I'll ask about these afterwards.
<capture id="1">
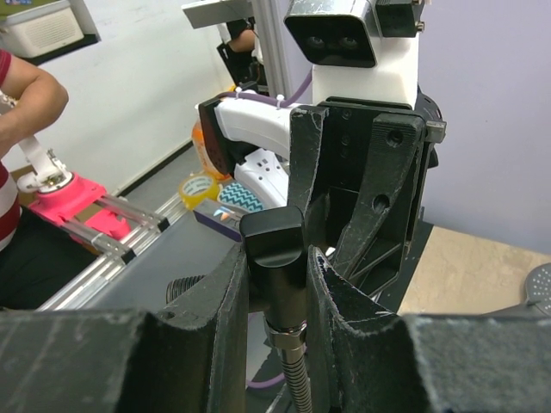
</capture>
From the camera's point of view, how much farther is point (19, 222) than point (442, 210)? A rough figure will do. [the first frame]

22 cm

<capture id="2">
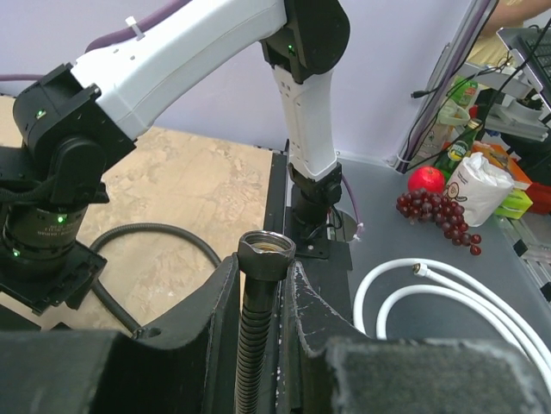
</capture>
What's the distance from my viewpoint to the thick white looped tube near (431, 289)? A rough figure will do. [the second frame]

57 cm

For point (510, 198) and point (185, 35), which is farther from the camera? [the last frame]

point (510, 198)

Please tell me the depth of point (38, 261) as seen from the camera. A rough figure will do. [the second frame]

30 cm

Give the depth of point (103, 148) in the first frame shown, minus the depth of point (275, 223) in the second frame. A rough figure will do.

149 cm

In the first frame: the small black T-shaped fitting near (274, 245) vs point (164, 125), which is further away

point (164, 125)

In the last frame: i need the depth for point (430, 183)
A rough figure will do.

74 cm

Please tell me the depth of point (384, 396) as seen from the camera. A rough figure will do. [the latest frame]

3 cm

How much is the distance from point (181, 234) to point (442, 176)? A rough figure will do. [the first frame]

58 cm

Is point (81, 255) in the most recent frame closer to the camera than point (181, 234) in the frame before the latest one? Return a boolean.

true

